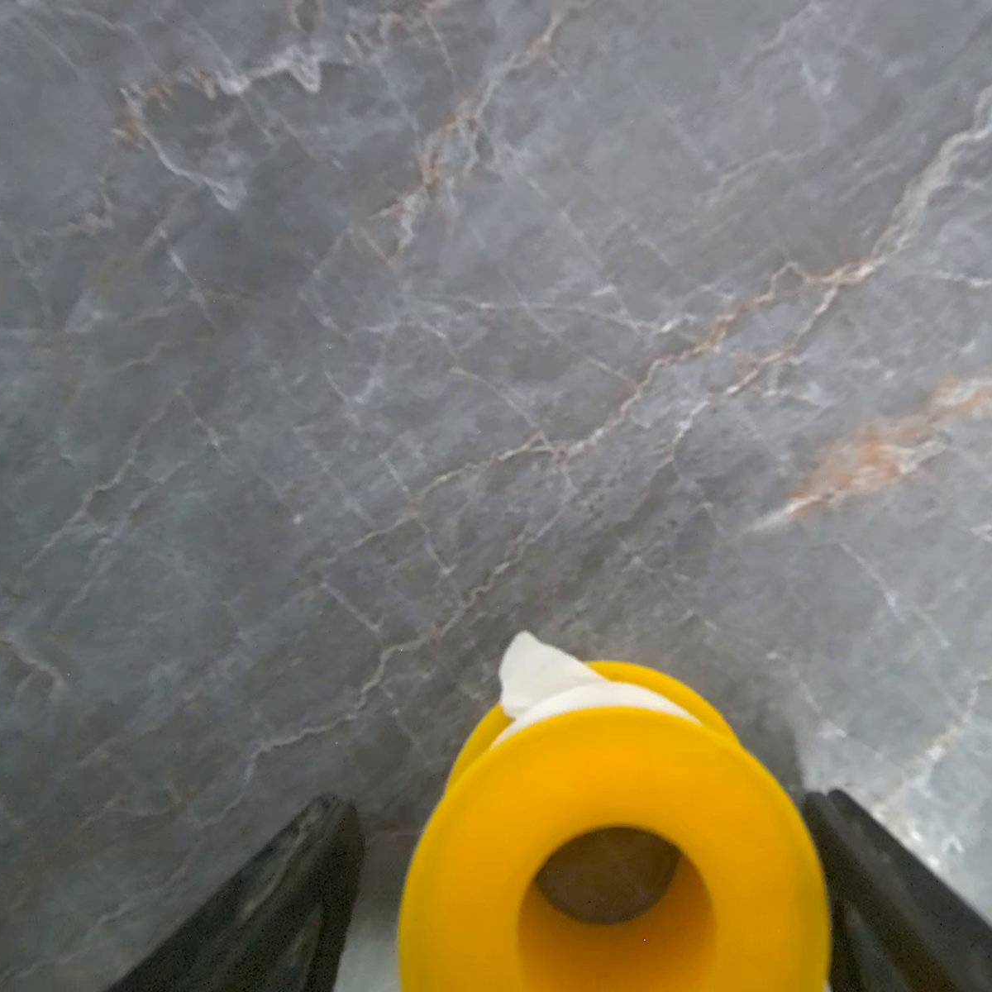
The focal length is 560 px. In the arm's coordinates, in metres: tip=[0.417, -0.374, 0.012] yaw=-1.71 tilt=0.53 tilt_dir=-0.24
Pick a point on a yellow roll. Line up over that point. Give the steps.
Yellow roll: at (612, 766)
Going straight down, the gripper lands at: (577, 804)
Error right in the image ≈ 0.003 m
Error up in the image ≈ 0.016 m
Image right, in the arm's axes = (cos(yaw), sin(yaw)) = (cos(-1.71), sin(-1.71)) = (-0.139, -0.990)
Image up, in the arm's axes = (-sin(yaw), cos(yaw)) = (0.990, -0.139)
Move = error right · image right + error up · image up = 0.003 · (-0.139, -0.990) + 0.016 · (0.990, -0.139) = (0.015, -0.005) m
Target = tip + move = (0.417, -0.374) + (0.015, -0.005) = (0.432, -0.379) m
Length of the move = √(0.015² + (-0.005)²) = 0.016 m
Lined up already (within 0.02 m)? 0.016 < 0.02, so yes
